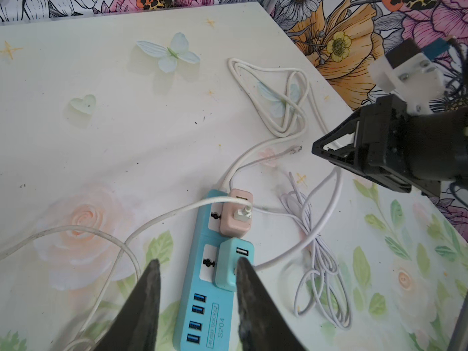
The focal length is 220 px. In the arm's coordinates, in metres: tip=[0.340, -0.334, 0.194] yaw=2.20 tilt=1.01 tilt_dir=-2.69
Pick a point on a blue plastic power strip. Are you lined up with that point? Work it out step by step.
Blue plastic power strip: at (204, 317)
Spot straight below the gripper: (154, 278)
Gap right in the image ≈ 0.049 m
Gap up in the image ≈ -0.032 m
Image right, in the arm's axes = (cos(yaw), sin(yaw)) = (cos(2.20), sin(2.20)) = (-0.589, 0.808)
Image up, in the arm's axes = (-sin(yaw), cos(yaw)) = (-0.808, -0.589)
Move = gap right × image right + gap up × image up = 0.049 × (-0.589, 0.808) + (-0.032) × (-0.808, -0.589) = (-0.003, 0.058) m
Target = tip + move = (0.340, -0.334) + (-0.003, 0.058) = (0.337, -0.276) m
Distance to move = √((-0.003)² + 0.058²) = 0.058 m
Lined up (within 0.02 m)? 0.058 ≥ 0.02, so no
